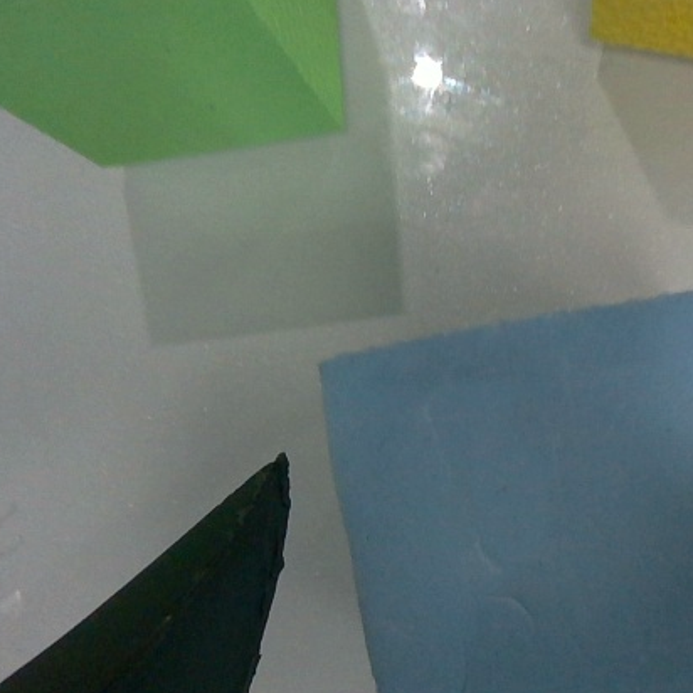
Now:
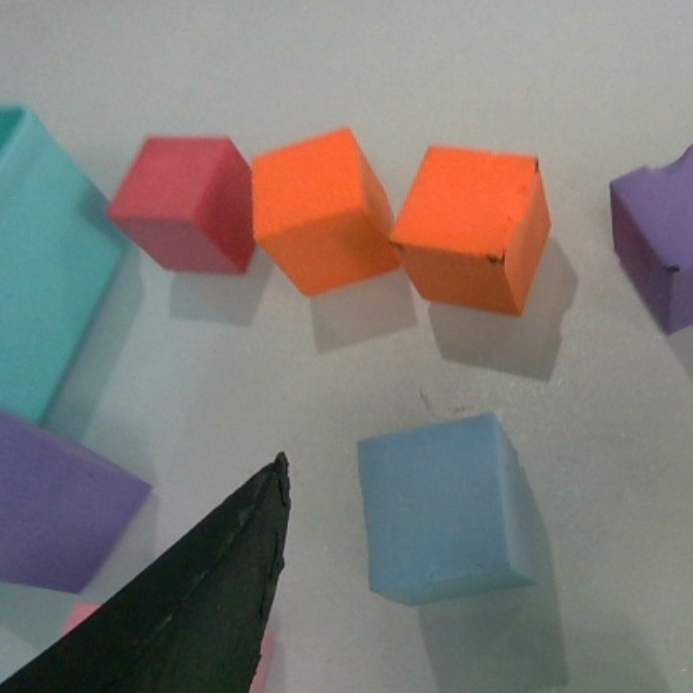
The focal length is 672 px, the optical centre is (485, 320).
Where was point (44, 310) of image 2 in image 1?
out of view
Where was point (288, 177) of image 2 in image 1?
out of view
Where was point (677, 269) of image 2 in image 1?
out of view
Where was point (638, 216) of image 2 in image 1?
out of view
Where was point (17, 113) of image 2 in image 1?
out of view
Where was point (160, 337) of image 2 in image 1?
out of view
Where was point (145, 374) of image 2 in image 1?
out of view
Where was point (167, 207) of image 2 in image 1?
out of view
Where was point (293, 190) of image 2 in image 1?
out of view
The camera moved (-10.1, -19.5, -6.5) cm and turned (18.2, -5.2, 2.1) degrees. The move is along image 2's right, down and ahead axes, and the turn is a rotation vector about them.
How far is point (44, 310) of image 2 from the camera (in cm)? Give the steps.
Same point in image 1: out of view, so can't triangulate
Depth by eye ≈ 39.1 cm
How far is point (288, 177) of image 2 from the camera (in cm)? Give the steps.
Same point in image 1: out of view, so can't triangulate
Depth by eye ≈ 36.6 cm
